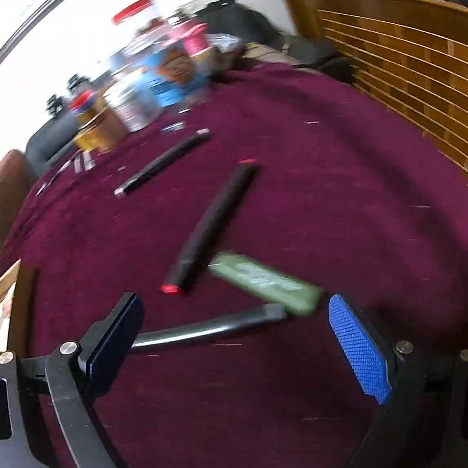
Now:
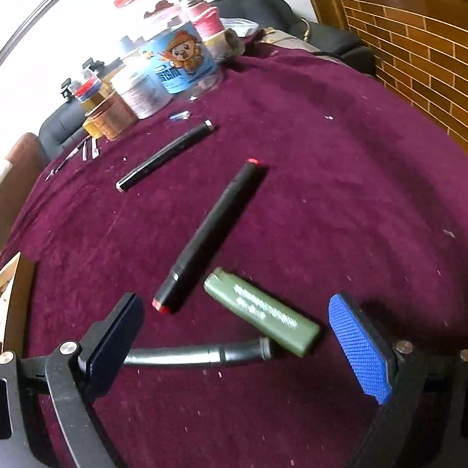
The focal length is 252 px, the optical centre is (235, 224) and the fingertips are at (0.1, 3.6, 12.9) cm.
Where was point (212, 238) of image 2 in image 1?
[213, 228]
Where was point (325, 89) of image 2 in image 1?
[310, 99]
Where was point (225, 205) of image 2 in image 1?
[224, 200]
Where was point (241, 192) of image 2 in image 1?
[238, 188]
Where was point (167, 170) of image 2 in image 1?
[166, 175]
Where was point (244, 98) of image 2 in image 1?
[235, 108]
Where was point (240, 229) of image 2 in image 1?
[239, 219]
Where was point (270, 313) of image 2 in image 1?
[275, 282]
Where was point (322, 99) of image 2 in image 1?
[307, 107]
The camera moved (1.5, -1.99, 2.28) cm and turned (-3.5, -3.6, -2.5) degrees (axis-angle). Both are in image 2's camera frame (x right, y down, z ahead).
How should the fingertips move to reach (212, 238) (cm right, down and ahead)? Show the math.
In image 1: (213, 228)
Lens distortion: small
Corrected for the turn = (213, 228) rotated by (3.5, 3.6, 2.5) degrees = (229, 212)
Disparity in y = 212 - 238 = -26 px
Pixels from centre = 212 - 224 = -12 px
Depth = (focal length * move down - pixels from centre * move ahead) / disparity = (252 * (-1.99) - (-12) * 2.28) / (-26) = (-501.48 - (-27.36)) / (-26) = -474.12 / (-26) = 18.2 cm
Right of the camera = (x - centre x) * depth / focal length = (212 - 235) * 18.2 / 252 = -1.7 cm
Down from the camera = (y - centre y) * depth / focal length = (238 - 224) * 18.2 / 252 = 1.0 cm
From the fingertips = (right, down, depth) - fingertips = (-1.7, 1.0, 18.2) - (0.1, 3.6, 12.9) = (-1.8, -2.6, 5.3) cm
Would the fingertips close on that exact spot? no
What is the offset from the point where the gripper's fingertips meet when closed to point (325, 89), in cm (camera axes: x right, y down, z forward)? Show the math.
In image 1: (310, 99)
Lens distortion: too large to triangulate
Depth ~ 21.8 cm
Right of the camera ~ 9.2 cm
Down from the camera ~ -13.8 cm
From the fingertips = (right, down, depth) - fingertips = (9.2, -13.8, 21.8) - (0.1, 3.6, 12.9) = (9.1, -17.4, 8.9) cm
Would the fingertips close on that exact spot? no
